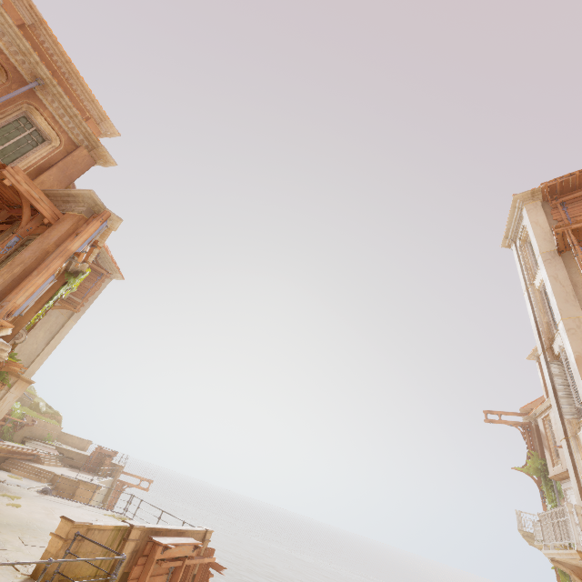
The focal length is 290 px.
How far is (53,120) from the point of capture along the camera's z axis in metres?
11.4

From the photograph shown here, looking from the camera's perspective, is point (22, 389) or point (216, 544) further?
point (216, 544)

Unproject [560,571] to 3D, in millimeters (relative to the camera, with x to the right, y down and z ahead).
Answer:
(16403, 17067, 17703)

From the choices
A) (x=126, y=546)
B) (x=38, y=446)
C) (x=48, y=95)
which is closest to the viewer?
(x=126, y=546)

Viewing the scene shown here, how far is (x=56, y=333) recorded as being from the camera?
715 inches

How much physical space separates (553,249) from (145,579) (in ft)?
68.8

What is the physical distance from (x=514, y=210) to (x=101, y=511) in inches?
1154

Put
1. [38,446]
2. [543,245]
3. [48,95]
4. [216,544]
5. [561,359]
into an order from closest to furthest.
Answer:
[48,95] < [561,359] < [543,245] < [38,446] < [216,544]

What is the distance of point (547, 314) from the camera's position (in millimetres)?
14320

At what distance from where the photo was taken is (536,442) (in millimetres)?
22219

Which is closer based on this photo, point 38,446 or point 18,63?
point 18,63

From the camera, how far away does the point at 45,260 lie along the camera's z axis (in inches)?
333

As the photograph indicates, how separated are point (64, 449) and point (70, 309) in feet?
55.5

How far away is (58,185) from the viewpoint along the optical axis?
37.9 ft

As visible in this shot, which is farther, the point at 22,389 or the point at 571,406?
the point at 22,389

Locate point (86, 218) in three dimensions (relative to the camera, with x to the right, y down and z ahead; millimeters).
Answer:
(-6769, -2397, 9648)

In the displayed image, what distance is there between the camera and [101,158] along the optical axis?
13.1 m

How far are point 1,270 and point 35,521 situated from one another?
9802 millimetres

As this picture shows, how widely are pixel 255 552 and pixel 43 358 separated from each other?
80.7 m

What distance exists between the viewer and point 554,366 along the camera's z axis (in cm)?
1295

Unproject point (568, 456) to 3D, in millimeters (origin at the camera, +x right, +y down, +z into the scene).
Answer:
(10830, 6434, 11344)

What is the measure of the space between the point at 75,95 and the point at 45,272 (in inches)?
498

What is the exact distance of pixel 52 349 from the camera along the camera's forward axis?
18.1m
